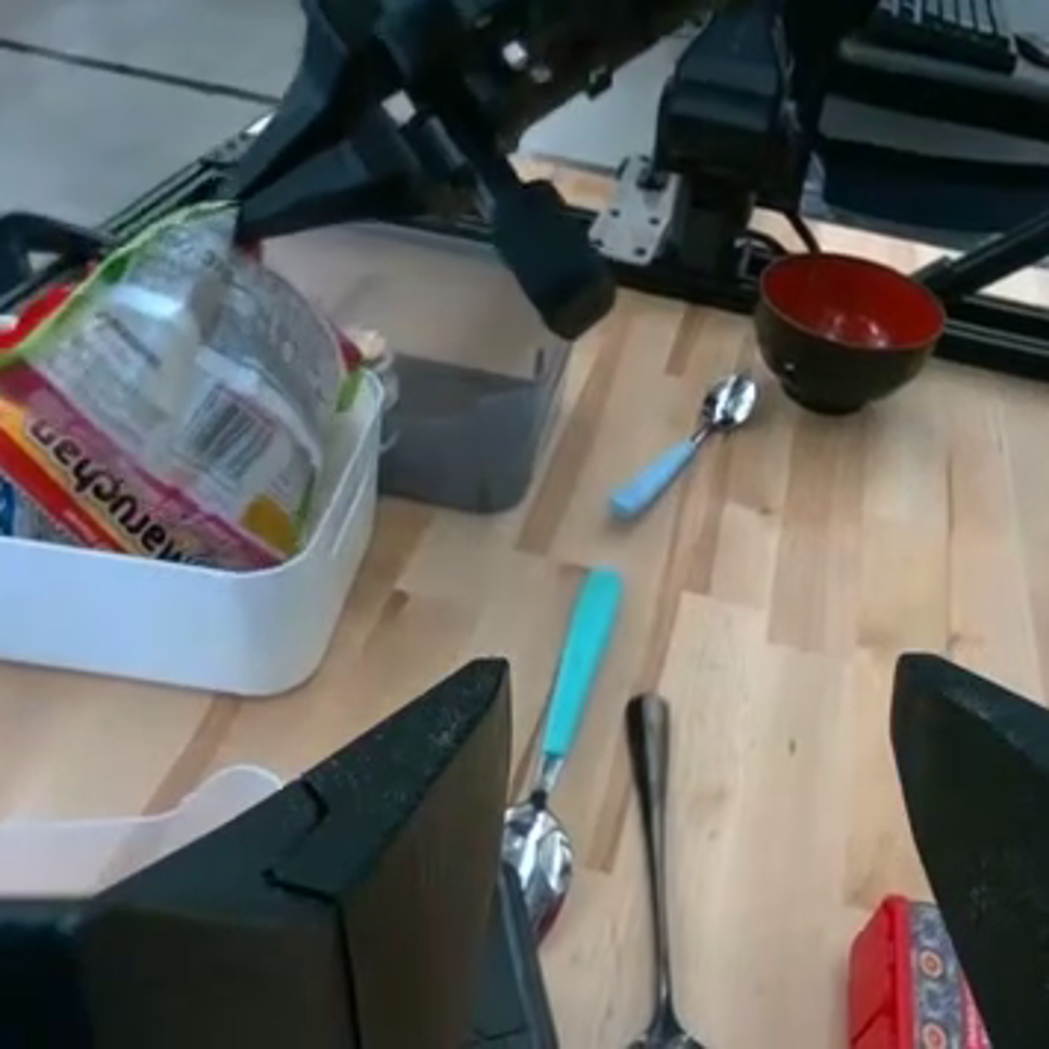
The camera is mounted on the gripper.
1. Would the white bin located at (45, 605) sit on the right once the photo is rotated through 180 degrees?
yes
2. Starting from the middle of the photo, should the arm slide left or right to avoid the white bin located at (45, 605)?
right
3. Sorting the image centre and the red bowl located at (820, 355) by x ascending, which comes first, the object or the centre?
the centre
